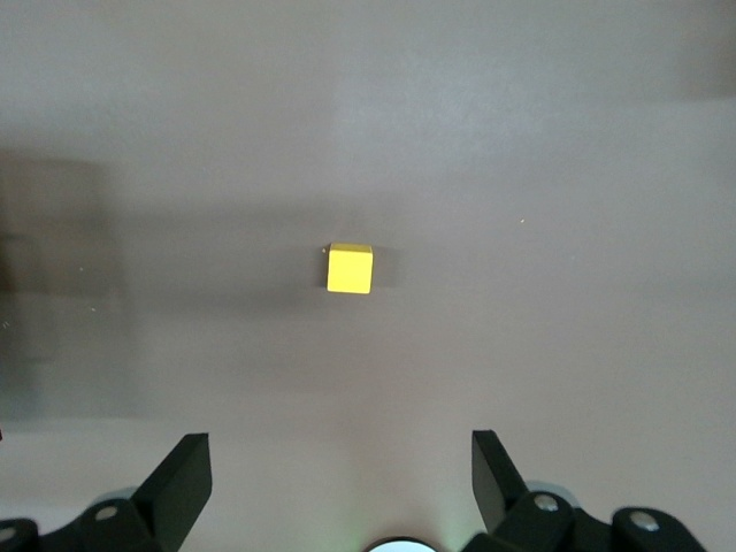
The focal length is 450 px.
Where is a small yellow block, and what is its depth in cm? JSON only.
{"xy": [351, 259], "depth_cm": 50.7}
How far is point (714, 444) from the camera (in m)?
0.623
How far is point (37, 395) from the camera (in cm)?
61.6
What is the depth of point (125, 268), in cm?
56.3
